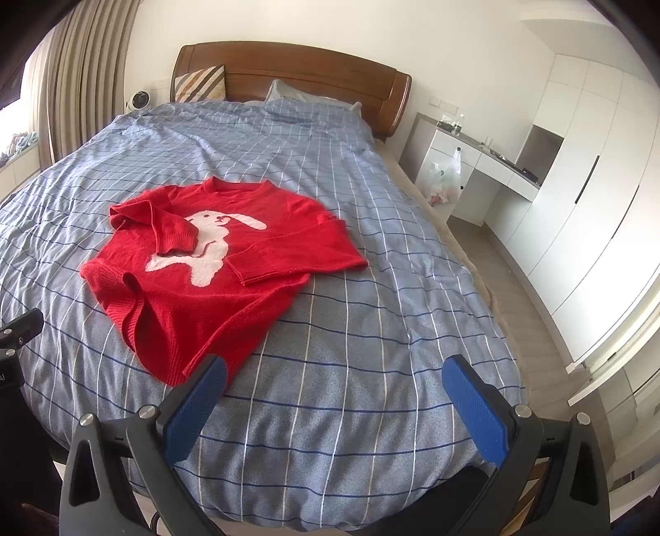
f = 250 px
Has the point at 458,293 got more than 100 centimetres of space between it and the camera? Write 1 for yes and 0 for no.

0

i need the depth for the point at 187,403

7.1 centimetres.

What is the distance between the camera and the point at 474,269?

61.5 centimetres.

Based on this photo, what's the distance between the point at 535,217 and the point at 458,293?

200.4 centimetres.

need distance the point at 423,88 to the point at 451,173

79.2 centimetres.

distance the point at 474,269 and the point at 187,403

70.1 centimetres.

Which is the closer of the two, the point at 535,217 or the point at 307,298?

The point at 307,298.

